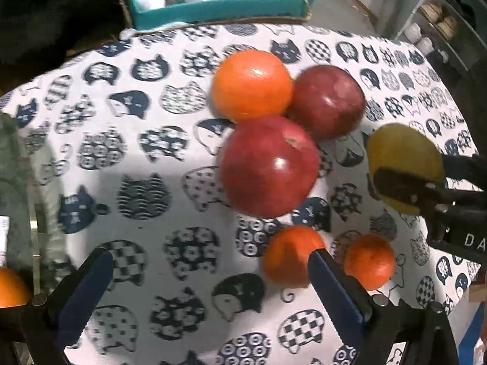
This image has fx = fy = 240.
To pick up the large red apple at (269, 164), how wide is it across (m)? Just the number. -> 0.062
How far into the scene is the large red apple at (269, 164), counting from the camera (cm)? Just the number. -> 13.1
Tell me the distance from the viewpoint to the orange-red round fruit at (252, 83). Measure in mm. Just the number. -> 157
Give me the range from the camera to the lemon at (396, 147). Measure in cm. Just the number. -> 12.0
